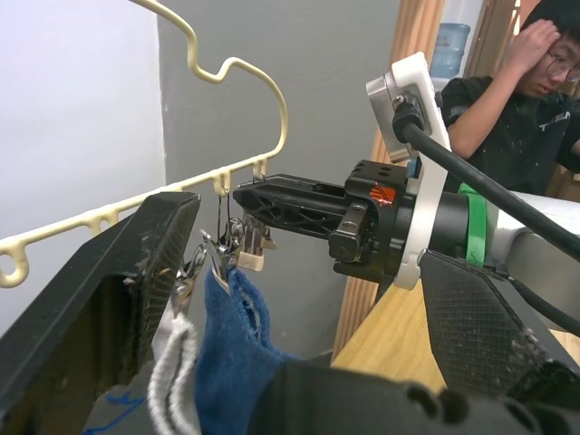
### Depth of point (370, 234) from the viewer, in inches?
7.1 in

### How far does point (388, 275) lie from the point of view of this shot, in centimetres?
18.7 cm

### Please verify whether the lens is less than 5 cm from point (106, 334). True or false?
false

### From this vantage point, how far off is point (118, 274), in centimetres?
6.3 cm

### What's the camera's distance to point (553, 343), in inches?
2.6 in

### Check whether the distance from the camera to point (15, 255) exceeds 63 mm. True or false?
true

